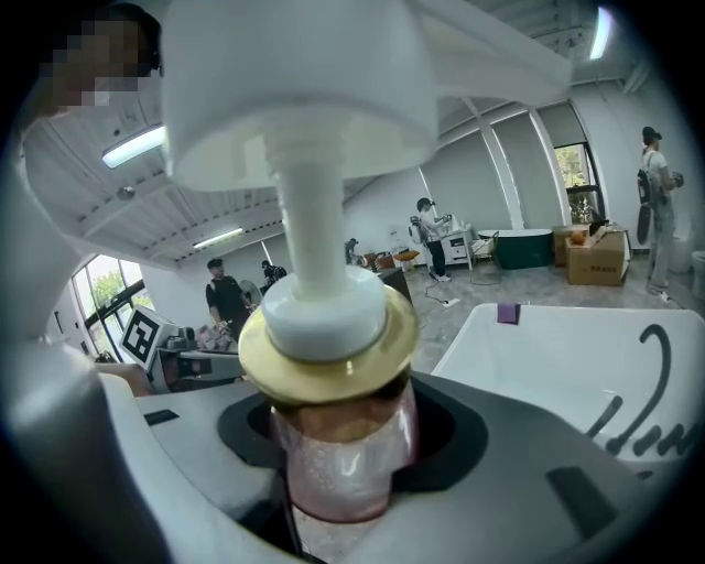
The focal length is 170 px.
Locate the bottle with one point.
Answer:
(335, 441)

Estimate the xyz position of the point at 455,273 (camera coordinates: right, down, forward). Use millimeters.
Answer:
(2113, -215, 3141)

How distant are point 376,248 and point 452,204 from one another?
2.701 meters

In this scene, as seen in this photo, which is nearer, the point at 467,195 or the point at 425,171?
the point at 467,195

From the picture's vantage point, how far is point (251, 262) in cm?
489.0

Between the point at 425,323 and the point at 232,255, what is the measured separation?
5571 millimetres

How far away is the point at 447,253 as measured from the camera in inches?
130.85

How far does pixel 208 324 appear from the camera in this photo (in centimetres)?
400.0

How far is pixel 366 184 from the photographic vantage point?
463.5 cm

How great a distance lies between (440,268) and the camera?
3.343 meters

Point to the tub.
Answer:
[550, 340]

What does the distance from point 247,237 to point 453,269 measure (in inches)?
234.67

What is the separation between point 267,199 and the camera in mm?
3414

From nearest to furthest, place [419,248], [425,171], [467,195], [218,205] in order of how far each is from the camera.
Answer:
[218,205] → [467,195] → [425,171] → [419,248]

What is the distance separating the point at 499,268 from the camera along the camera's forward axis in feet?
8.175

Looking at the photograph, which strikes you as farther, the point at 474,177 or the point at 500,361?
the point at 474,177

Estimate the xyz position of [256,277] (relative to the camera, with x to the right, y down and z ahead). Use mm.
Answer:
(-3158, -229, 4961)

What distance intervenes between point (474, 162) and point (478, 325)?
144.91 inches

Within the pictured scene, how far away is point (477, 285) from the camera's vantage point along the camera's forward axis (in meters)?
2.318
